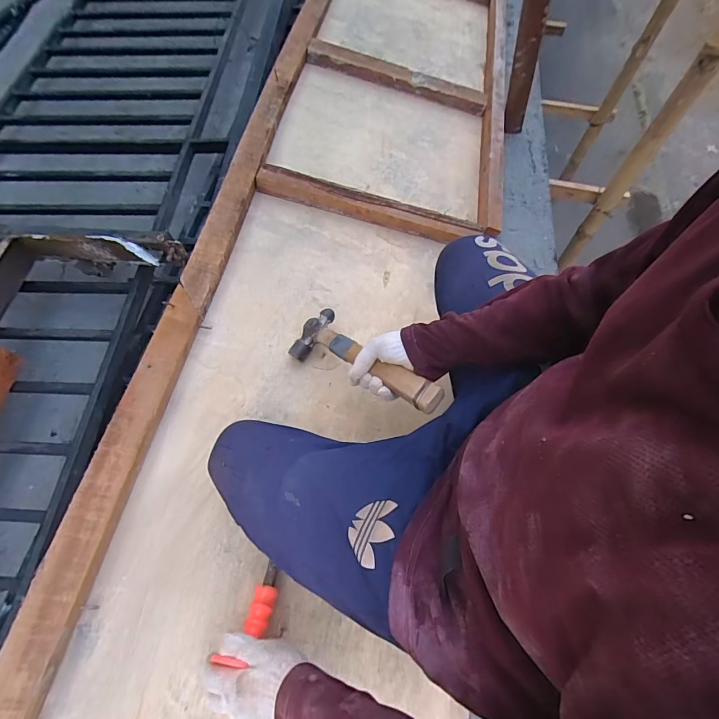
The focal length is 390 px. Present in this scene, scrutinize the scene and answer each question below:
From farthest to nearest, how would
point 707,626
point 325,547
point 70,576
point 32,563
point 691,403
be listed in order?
point 32,563, point 70,576, point 325,547, point 691,403, point 707,626

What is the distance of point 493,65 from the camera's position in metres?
1.11

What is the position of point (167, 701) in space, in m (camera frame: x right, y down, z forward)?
(-0.240, 0.429, 0.483)

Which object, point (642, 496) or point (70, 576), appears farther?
point (70, 576)

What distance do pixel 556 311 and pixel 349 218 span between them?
55.5 cm

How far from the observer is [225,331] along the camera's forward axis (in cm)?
69.5

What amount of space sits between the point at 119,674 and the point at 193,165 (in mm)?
1006

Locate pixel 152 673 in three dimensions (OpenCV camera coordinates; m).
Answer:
(-0.263, 0.399, 0.490)

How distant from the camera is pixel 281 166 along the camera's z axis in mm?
842

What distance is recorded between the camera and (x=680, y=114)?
114.8 cm

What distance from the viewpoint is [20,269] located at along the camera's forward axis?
2.498 ft

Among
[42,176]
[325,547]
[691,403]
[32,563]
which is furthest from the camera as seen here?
[42,176]

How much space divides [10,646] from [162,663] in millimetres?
167

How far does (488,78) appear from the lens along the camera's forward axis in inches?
42.85

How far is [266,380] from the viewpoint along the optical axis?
26.66 inches

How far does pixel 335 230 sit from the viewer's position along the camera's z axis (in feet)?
2.75

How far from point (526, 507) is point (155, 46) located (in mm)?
1545

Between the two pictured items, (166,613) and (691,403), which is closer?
(691,403)

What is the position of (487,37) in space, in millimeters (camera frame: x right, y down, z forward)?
(399, -1004, 1205)

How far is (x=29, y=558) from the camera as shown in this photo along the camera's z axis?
58.4 centimetres

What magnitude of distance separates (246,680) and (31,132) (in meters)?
1.36

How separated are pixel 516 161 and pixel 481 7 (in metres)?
0.65
